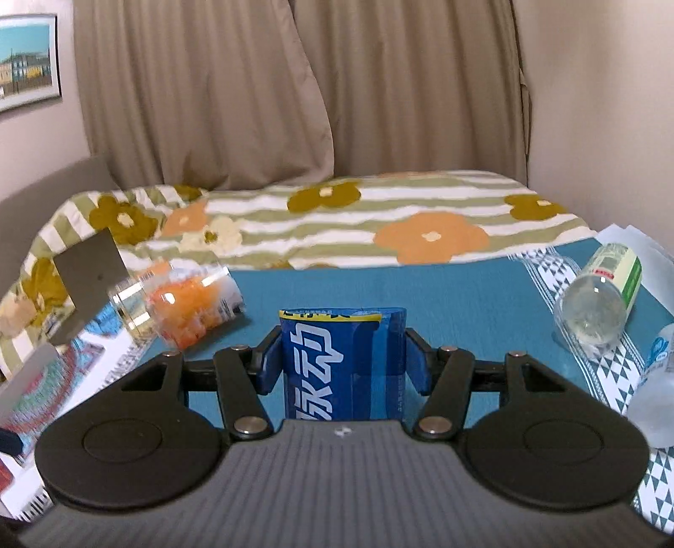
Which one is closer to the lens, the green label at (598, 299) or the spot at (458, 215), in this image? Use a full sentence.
Comparing the green label at (598, 299) with the spot at (458, 215), the nearer to the camera is the green label at (598, 299).
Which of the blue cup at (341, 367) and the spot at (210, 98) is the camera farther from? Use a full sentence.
Of the blue cup at (341, 367) and the spot at (210, 98), the camera is farther from the spot at (210, 98).
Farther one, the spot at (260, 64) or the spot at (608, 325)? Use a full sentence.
Of the spot at (260, 64) and the spot at (608, 325), the one farther from the camera is the spot at (260, 64).
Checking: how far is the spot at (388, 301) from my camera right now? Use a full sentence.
The spot at (388, 301) lies at roughly 0.296 m from the camera.
